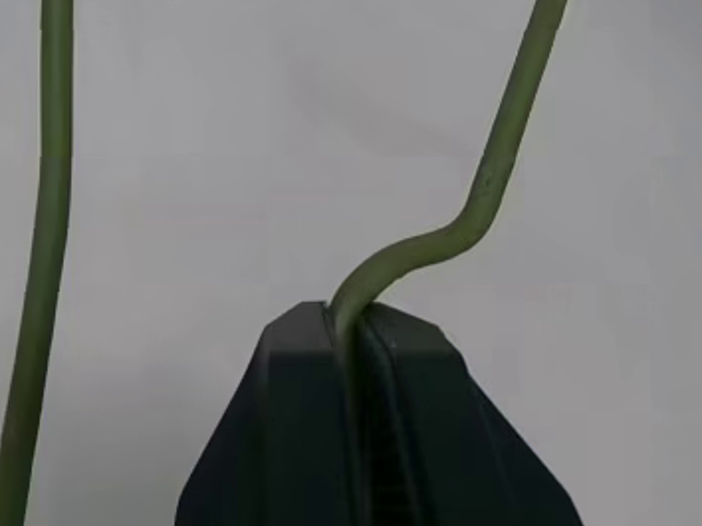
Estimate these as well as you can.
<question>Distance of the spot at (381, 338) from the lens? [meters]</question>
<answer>I'd estimate 0.081 m.</answer>
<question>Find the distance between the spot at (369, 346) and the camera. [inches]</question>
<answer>The camera is 3.2 in from the spot at (369, 346).</answer>
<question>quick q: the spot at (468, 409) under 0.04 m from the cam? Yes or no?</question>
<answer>no</answer>
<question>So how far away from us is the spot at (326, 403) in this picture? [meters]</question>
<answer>It's roughly 0.072 m from the lens.</answer>
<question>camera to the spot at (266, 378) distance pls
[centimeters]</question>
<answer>7.4 cm from the camera.</answer>
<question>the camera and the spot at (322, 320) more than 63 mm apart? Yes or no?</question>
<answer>yes</answer>
